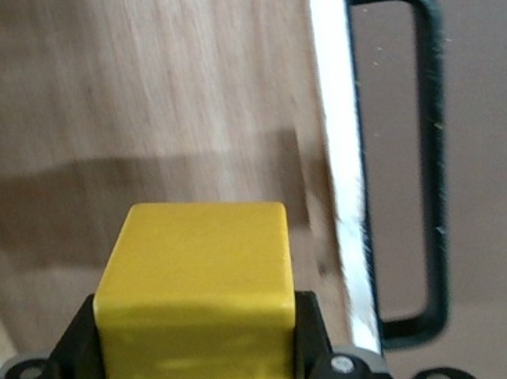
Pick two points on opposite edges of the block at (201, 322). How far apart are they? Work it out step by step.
Actual size ≈ 5.1 cm
Edge pixels: (94, 322), (295, 322)
Size in the image = 295 − 94 = 201 px
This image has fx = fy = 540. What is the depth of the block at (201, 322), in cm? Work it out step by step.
Depth = focal length × actual size ÷ size in the image = 540 × 5.1 ÷ 201 = 13.7 cm
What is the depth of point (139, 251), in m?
0.16
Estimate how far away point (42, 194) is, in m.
0.23
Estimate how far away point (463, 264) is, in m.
0.41
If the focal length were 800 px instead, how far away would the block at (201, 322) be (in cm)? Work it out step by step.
Depth = focal length × actual size ÷ size in the image = 800 × 5.1 ÷ 201 = 20.3 cm
